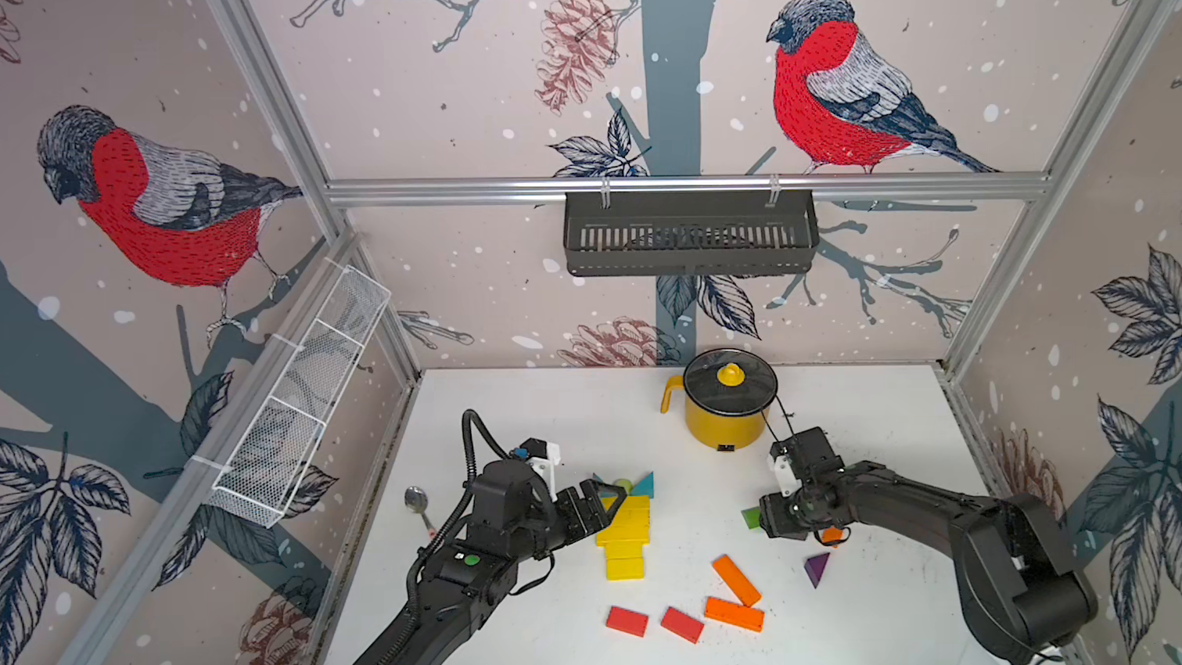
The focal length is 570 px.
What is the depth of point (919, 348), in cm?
123.7
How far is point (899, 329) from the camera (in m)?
1.204
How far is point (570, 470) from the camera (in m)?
1.057
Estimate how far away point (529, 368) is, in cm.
126.0
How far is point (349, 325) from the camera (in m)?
1.063
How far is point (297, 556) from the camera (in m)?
0.902
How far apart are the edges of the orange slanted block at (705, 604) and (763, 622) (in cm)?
9.2
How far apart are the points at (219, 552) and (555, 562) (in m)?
0.451
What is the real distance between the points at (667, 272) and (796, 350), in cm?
34.7
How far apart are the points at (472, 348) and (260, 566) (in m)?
0.576
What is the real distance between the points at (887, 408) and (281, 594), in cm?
112.1
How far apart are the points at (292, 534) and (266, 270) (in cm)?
40.5
